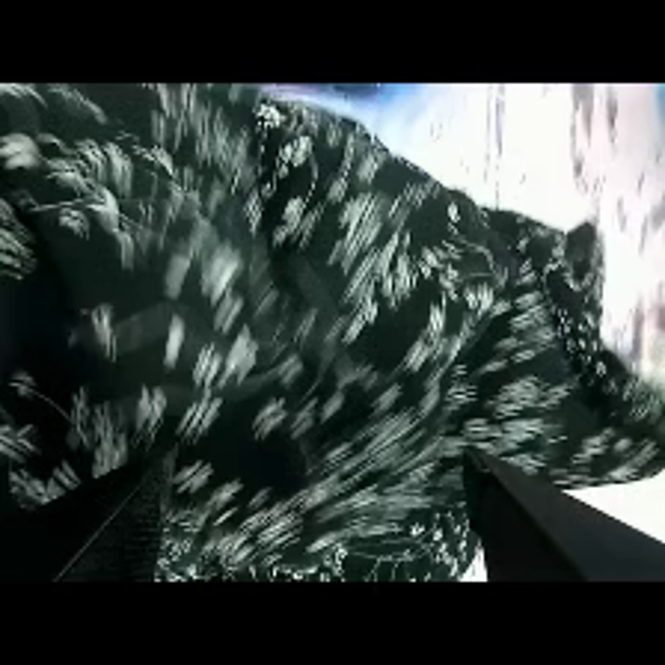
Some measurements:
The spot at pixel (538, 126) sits 55 cm from the camera.
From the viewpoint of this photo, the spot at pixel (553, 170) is 56 cm away.
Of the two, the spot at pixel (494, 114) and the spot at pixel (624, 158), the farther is the spot at pixel (624, 158).
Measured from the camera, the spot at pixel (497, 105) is 51 cm away.
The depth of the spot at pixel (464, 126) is 48 cm.
